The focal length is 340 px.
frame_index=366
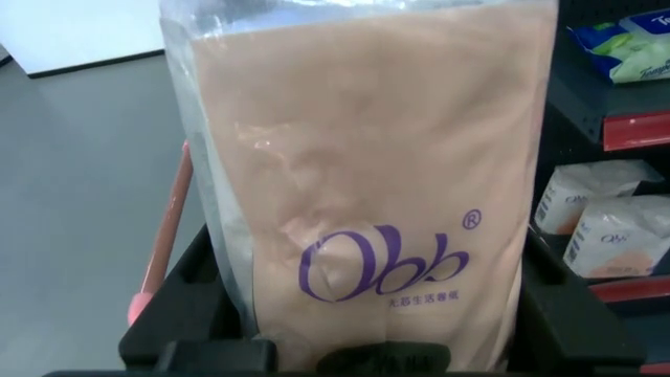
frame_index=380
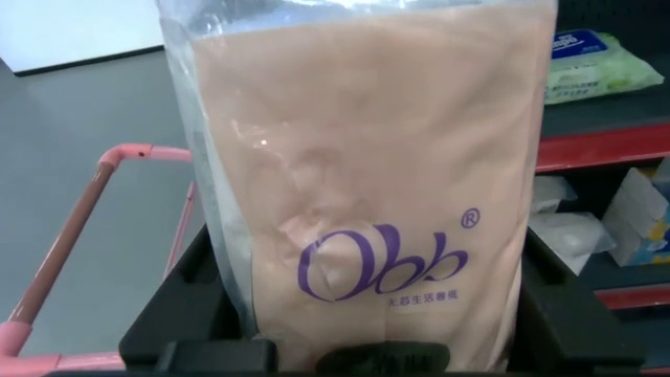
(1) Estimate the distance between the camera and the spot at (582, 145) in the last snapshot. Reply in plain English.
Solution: In camera coordinates, the spot at (582, 145) in the last snapshot has a depth of 15.5 in.
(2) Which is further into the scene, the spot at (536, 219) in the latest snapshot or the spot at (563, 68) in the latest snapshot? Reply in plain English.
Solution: Of the pair the spot at (536, 219) in the latest snapshot and the spot at (563, 68) in the latest snapshot, the one farther out is the spot at (536, 219) in the latest snapshot.
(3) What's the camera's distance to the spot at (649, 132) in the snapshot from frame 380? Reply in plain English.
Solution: From where the picture was taken, the spot at (649, 132) in the snapshot from frame 380 is about 15.2 in away.
